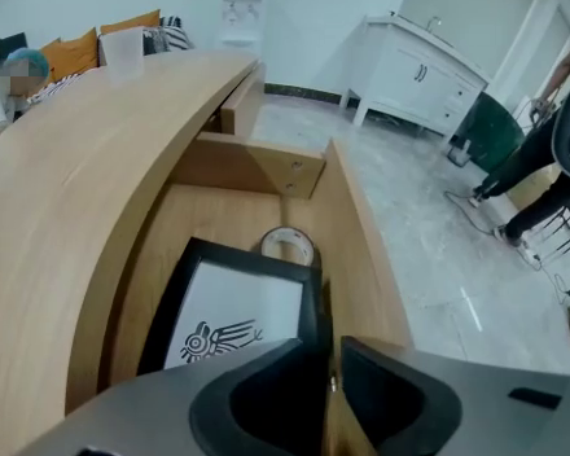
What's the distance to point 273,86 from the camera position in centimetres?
147.2 centimeters or so.
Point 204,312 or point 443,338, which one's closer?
Pretty sure it's point 204,312.
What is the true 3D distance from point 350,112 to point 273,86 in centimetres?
Just about 67.6 centimeters.
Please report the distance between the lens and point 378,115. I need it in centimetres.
Point 378,115 sits about 147.8 centimeters away.
